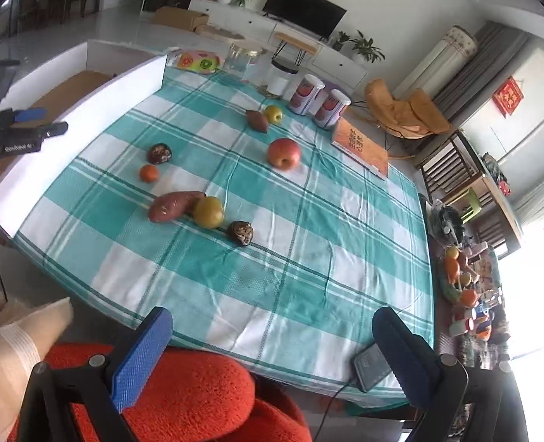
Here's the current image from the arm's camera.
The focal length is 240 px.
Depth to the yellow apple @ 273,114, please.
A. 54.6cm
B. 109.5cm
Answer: A
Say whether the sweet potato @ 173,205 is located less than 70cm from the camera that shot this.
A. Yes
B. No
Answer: A
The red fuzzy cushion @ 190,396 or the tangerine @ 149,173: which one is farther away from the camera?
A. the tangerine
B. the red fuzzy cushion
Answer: A
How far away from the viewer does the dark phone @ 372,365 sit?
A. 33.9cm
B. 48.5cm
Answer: A
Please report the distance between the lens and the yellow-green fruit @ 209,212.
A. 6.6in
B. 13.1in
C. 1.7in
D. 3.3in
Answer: B
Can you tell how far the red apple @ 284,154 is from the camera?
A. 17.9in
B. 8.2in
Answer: A
